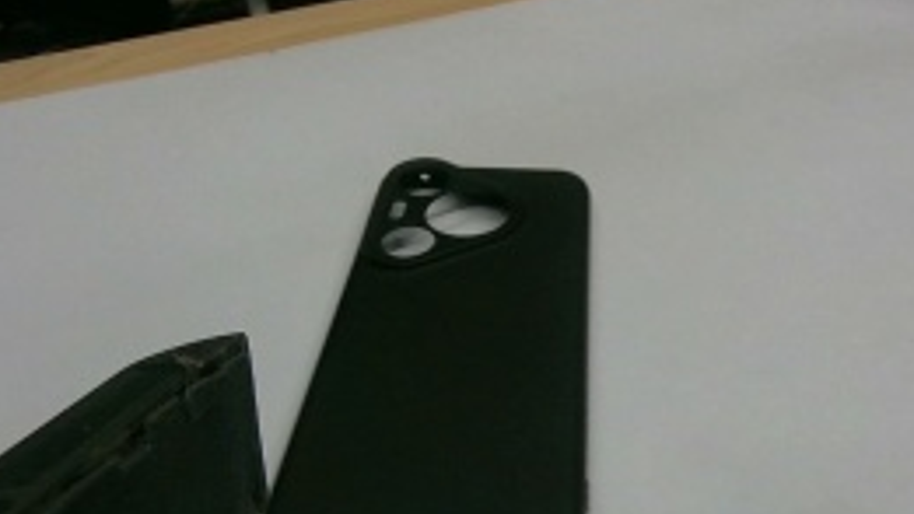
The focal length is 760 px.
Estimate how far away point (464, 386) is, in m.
0.210
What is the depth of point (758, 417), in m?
0.216
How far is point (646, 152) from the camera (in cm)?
31.5
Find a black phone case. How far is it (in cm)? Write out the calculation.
Pixel: (446, 372)
Opposite edges: (320, 363), (586, 375)
Span in pixels = sqrt((586 - 320)^2 + (375 - 363)^2) = 266 px
Physical span ≈ 7.5 cm
Distance = focal length * physical span / span in pixels = 760 * 7.5 / 266 = 21.4 cm
